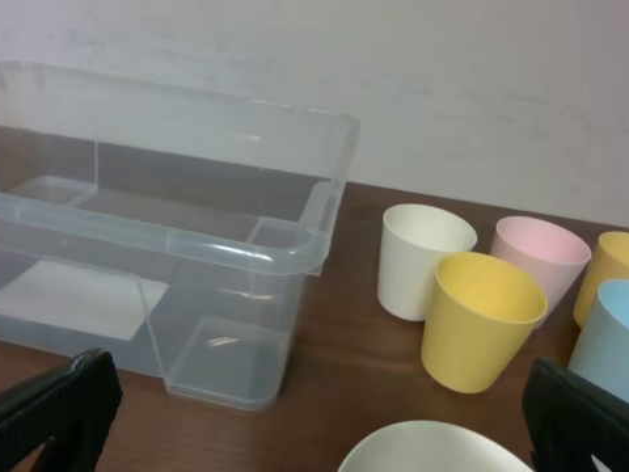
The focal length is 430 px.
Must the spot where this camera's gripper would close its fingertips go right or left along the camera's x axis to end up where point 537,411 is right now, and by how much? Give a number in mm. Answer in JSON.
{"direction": "right", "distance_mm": 46}

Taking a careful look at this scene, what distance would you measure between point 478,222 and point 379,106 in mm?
200

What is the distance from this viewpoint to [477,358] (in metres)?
0.284

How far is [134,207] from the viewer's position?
1.540 ft

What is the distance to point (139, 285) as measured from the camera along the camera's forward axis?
0.226 meters

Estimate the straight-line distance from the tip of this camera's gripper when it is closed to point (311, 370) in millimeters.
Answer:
225

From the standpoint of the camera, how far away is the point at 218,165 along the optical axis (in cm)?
46.5

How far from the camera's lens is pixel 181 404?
27.3cm

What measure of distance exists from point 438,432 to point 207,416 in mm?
140

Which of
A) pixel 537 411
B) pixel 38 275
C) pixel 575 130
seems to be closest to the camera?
pixel 537 411

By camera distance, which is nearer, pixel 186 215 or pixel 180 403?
pixel 180 403

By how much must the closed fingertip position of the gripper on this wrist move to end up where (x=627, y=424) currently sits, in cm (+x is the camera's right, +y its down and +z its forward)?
(4.8, -0.6, -3.1)

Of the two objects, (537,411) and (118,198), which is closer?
(537,411)

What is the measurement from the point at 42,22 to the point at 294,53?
1.099ft

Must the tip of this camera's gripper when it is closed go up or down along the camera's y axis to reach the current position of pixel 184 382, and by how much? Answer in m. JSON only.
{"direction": "down", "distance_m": 0.059}

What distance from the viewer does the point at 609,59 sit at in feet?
1.650

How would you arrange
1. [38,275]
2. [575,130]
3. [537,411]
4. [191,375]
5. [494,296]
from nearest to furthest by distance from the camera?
[537,411] < [38,275] < [191,375] < [494,296] < [575,130]

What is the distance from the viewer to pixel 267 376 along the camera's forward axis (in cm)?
25.9

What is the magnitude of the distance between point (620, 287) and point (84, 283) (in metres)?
0.364

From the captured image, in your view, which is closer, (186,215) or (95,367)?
(95,367)

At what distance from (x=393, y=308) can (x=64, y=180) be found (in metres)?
0.409

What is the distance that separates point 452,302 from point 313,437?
12.3 centimetres

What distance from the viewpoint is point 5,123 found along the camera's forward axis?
0.432m

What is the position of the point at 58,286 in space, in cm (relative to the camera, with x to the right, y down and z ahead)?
(-14.7, 2.9, 24.3)

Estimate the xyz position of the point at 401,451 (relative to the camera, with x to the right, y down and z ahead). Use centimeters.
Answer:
(4.8, 11.8, 23.2)

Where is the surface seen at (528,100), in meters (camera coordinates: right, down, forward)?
(0.272, -0.172, 0.536)

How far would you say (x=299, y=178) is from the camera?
455 mm
